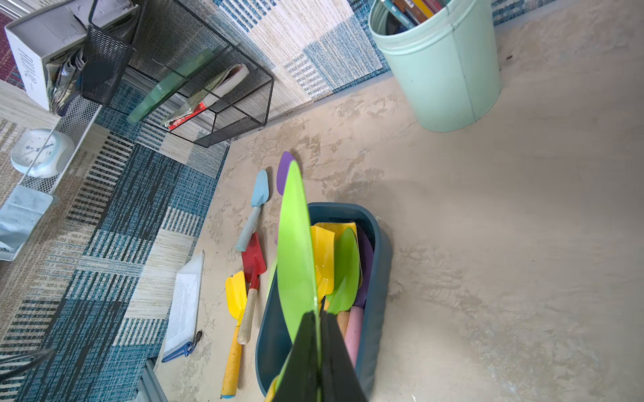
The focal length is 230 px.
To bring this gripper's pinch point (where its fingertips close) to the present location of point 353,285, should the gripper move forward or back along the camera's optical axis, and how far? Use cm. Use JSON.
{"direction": "forward", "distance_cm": 20.0}

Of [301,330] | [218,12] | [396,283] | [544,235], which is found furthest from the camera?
[218,12]

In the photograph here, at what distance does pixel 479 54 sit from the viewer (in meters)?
0.234

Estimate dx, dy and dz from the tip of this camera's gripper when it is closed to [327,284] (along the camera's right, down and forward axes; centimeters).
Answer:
(1.3, 6.0, 21.6)

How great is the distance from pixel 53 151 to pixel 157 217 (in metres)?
0.289

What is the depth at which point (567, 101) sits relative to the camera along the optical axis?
244 millimetres

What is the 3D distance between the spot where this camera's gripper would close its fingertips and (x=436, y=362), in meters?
0.227

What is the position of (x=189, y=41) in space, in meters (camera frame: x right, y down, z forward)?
(-0.297, -0.340, 0.523)

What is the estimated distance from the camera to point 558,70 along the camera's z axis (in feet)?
0.851

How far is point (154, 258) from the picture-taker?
2.385 ft

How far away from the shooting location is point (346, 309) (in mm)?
297

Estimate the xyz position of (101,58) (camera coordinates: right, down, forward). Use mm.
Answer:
(-384, -234, 402)

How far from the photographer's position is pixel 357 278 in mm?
295

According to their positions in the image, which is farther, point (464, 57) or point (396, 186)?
point (396, 186)

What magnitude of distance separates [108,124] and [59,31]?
38.6 cm

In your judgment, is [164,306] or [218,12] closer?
[218,12]

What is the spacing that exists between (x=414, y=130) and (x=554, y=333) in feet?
0.879

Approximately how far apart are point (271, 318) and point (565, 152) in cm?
40.3

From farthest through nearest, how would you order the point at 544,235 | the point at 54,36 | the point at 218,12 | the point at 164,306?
the point at 164,306
the point at 218,12
the point at 54,36
the point at 544,235

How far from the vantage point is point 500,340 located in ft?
0.713

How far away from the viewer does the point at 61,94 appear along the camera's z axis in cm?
41.0

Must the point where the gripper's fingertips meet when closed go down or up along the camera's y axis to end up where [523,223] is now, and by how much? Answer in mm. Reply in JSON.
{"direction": "up", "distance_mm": 27}

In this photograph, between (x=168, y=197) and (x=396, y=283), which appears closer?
(x=396, y=283)

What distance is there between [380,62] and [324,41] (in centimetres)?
11.7

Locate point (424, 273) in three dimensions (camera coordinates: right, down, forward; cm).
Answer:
(13.2, 8.6, 27.9)

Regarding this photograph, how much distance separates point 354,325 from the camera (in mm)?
283

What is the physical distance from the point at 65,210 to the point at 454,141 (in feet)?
2.939
